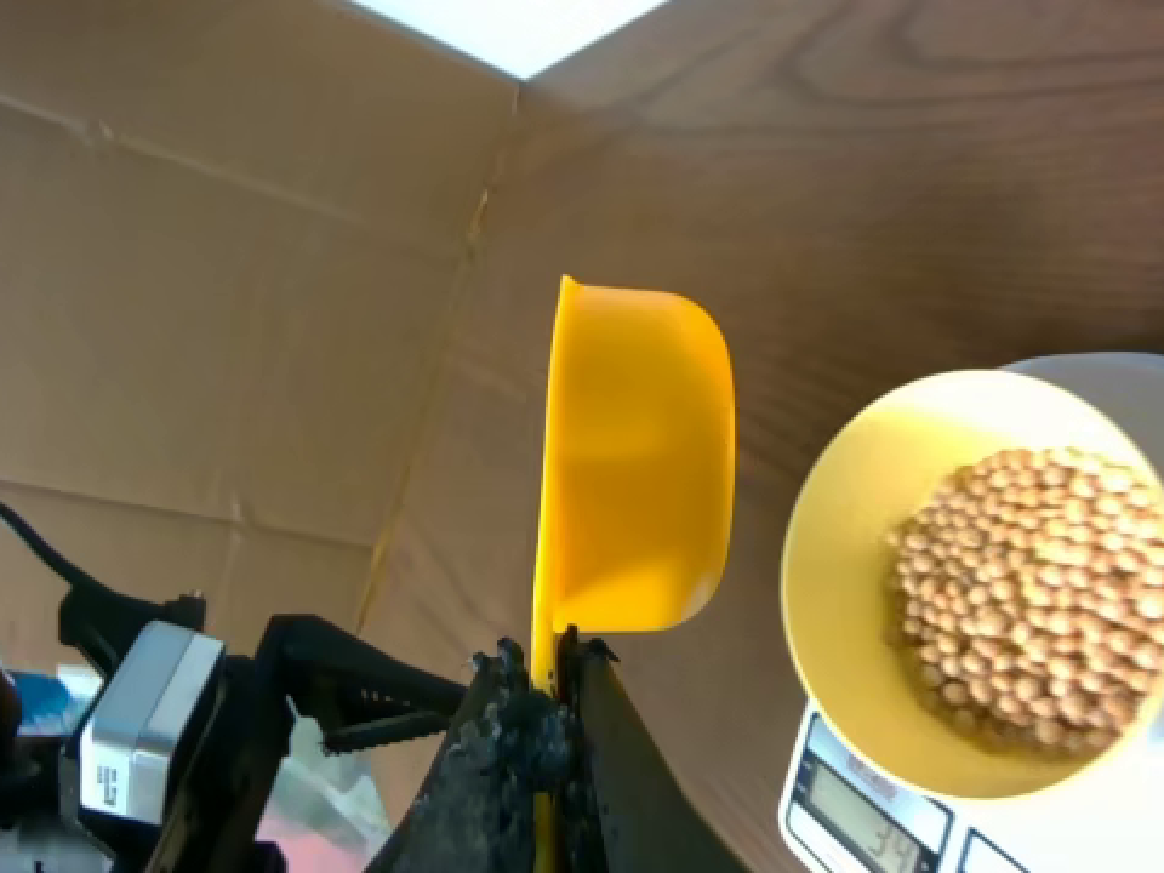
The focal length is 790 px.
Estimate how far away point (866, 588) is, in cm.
27.3
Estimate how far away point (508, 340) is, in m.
0.78
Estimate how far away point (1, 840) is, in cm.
25.8
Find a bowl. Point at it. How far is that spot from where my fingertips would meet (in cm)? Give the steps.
Where the fingertips would meet: pixel (517, 721), depth ≈ 9.5 cm
Bowl: pixel (971, 413), depth ≈ 23.4 cm
Ahead = object depth − fingertip depth = 23.4 − 9.5 = 13.9 cm
Right of the fingertips ≈ 13.5 cm
Down from the fingertips ≈ -4.1 cm
Total distance = √(ahead² + right² + down²) = √(13.9² + 13.5² + (-4.1)²) = 19.8 cm
